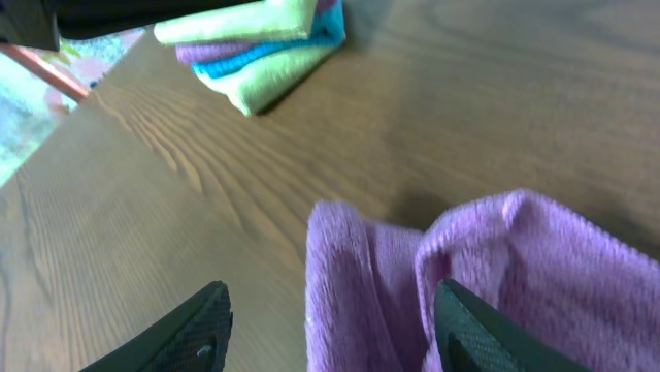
**Question:** For the lime-green cloth seen at x=271, y=20, what's the left/right correction for the gripper?
**Answer:** Left: 0.045 metres.

**Question:** How far do I need to slide sideways to line up with the purple cloth seen at x=564, y=279?
**Answer:** Right: 0.085 metres.

**Question:** Depth reading at the lime-green cloth seen at x=271, y=20?
**Answer:** 0.260 metres.

**Question:** How far is the blue cloth seen at x=328, y=35 from where the fingertips are?
**Answer:** 0.279 metres.

**Question:** How big a vertical shift, in the gripper's own frame, aims the gripper at the lime-green cloth seen at x=271, y=20?
**Answer:** Up: 0.080 metres.

**Question:** From the fingertips, how far forward (along the gripper axis) is the purple cloth seen at x=564, y=279?
**Answer:** 0.023 metres.

